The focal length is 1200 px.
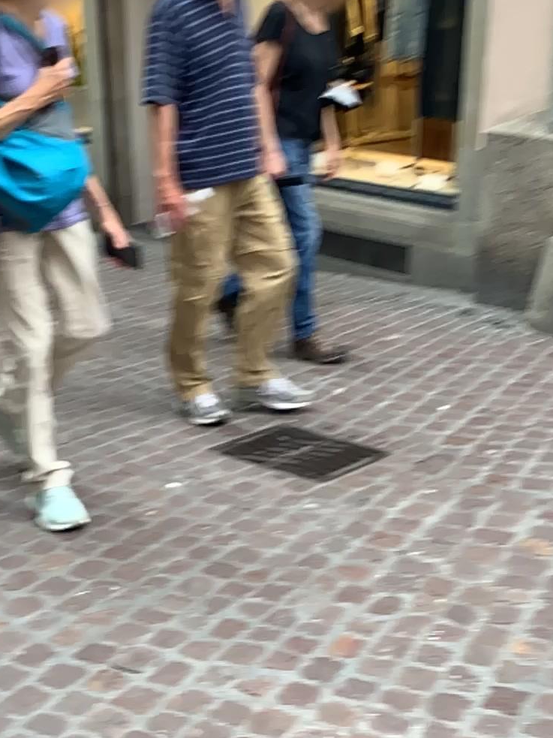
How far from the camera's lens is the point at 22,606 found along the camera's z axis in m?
2.97

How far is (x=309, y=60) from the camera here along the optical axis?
4.87 meters

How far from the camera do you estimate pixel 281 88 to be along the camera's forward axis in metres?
4.82

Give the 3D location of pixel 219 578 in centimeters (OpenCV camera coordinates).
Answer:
(-15, 54, 310)

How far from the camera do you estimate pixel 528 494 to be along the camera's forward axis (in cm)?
360

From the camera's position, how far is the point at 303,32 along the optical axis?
487cm

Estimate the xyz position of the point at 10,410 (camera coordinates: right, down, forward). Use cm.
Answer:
(-75, 12, 342)

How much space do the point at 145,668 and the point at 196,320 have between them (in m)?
1.80

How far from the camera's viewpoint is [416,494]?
362cm

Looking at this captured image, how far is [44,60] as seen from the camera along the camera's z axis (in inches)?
128

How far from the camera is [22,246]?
10.9 ft

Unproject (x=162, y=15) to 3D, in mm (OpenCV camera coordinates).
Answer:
(-373, -1159, 3990)

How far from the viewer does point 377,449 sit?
4007 mm
